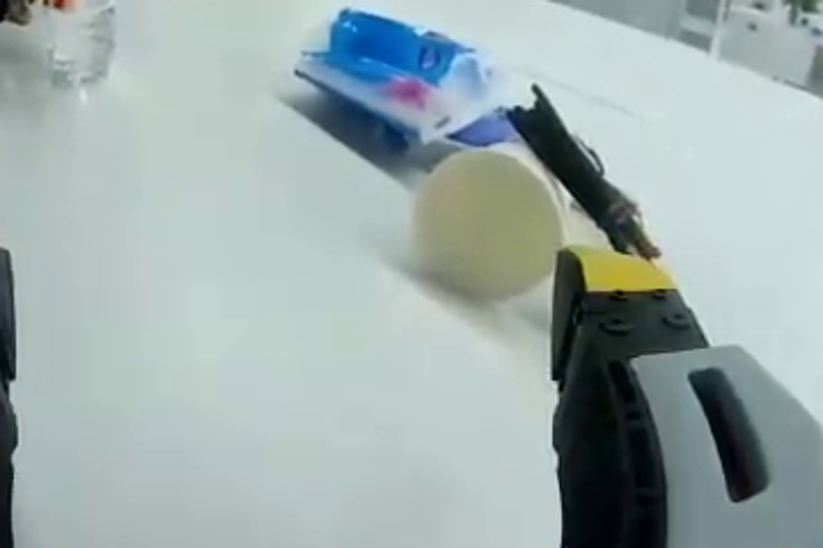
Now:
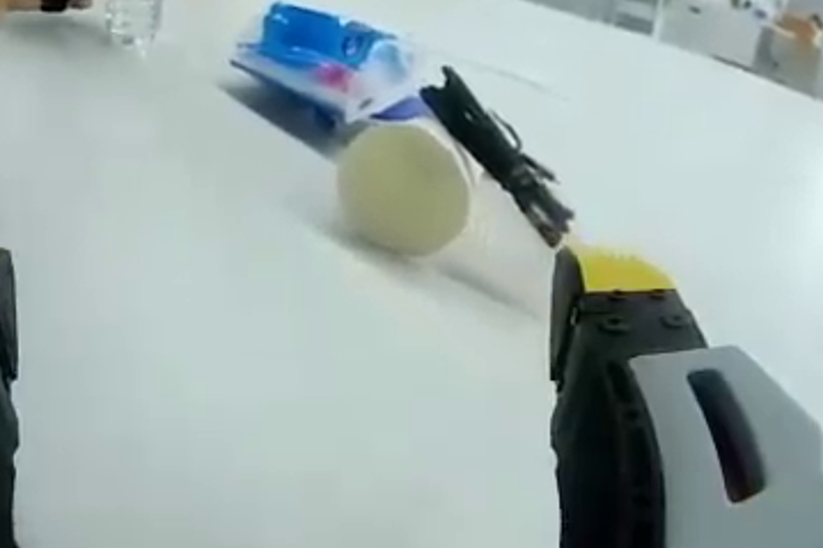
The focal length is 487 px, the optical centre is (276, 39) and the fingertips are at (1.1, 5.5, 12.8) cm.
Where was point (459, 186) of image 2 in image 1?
[551, 223]
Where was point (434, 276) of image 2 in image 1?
[514, 320]
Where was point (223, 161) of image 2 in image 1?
[284, 182]
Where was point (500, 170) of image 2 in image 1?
[596, 206]
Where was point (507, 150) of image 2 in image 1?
[604, 182]
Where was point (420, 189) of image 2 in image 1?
[508, 225]
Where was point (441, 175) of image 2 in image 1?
[533, 210]
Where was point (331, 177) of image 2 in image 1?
[405, 206]
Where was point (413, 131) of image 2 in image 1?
[503, 159]
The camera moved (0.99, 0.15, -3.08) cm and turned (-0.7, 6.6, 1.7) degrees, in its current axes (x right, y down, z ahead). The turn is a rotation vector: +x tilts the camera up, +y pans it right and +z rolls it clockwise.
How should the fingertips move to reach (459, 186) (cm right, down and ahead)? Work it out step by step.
In image 1: (551, 223)
Lens distortion: too large to triangulate
Depth by eye ≈ 21.3 cm
Right of the camera ≈ 8.7 cm
Down from the camera ≈ 7.0 cm
From the fingertips = (right, down, depth) - fingertips = (8.7, 7.0, 21.3) - (1.1, 5.5, 12.8) = (7.6, 1.5, 8.5) cm
Between the fingers? no
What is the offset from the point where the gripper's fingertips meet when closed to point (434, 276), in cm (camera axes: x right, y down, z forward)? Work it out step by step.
In image 1: (514, 320)
Lens distortion: too large to triangulate
Depth by eye ≈ 22.0 cm
Right of the camera ≈ 8.1 cm
Down from the camera ≈ 12.2 cm
From the fingertips = (right, down, depth) - fingertips = (8.1, 12.2, 22.0) - (1.1, 5.5, 12.8) = (7.0, 6.7, 9.2) cm
Between the fingers? no
